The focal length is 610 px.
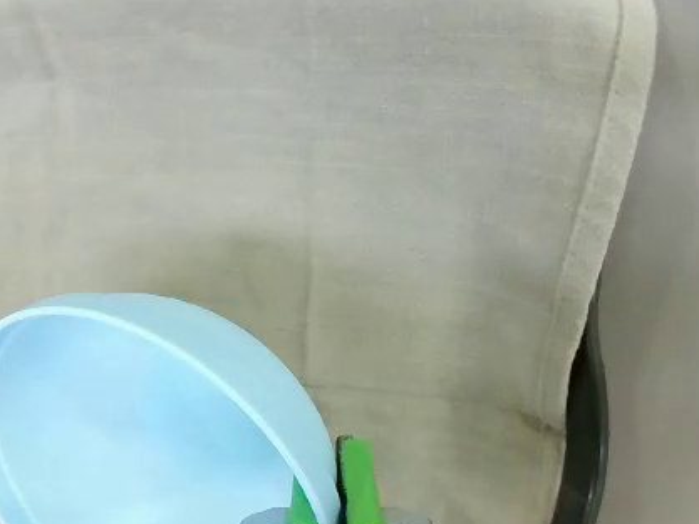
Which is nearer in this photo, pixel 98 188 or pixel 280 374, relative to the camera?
pixel 280 374

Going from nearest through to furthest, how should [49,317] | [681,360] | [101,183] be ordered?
[49,317]
[681,360]
[101,183]

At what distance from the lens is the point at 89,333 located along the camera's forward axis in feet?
0.48

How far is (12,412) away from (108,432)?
2.9cm

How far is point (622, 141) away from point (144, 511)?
17.1cm

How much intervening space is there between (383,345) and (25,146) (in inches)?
5.84

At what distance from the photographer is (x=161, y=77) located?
0.607ft

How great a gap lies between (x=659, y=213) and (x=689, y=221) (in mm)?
10

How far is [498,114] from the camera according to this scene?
0.523 feet

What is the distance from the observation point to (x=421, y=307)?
184 millimetres

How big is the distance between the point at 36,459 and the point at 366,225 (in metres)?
0.12

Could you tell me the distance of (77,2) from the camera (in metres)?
0.17

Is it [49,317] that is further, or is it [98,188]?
[98,188]

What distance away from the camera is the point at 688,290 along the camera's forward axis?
0.17 metres

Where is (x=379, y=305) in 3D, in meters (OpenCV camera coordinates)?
(0.009, 0.013, 0.186)

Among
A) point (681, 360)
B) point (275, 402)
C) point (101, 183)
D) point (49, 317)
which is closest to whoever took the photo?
point (275, 402)

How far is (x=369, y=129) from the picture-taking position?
17.6cm

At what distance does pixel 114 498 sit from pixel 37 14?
0.16m

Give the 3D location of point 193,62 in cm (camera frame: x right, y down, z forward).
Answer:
(-4.8, -6.3, 18.0)

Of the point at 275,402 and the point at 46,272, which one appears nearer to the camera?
the point at 275,402

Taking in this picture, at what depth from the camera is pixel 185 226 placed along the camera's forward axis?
0.633ft

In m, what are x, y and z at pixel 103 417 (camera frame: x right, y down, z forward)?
(-0.070, 0.044, 0.159)

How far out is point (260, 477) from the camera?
158 millimetres
